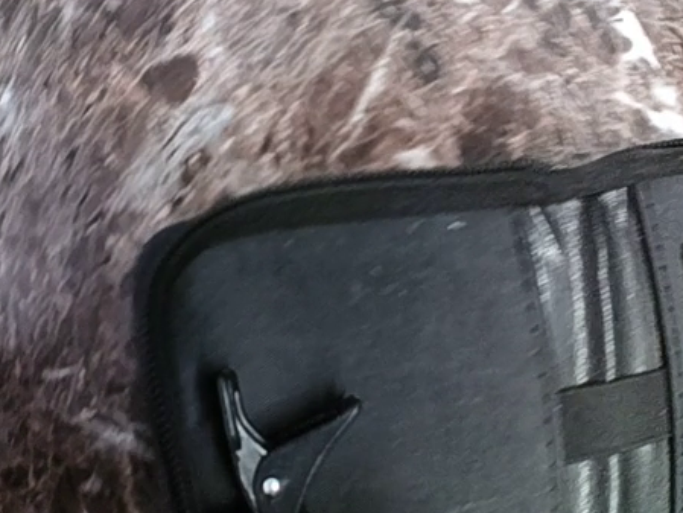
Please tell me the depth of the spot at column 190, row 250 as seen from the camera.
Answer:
117 millimeters.
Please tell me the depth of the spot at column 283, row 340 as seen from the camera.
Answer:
113 millimeters.
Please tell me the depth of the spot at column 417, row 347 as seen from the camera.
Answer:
113 millimeters.
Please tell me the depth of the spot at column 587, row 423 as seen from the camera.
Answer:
108 millimeters.
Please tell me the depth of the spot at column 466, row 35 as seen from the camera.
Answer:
131 millimeters.
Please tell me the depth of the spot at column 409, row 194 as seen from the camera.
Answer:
119 millimeters.
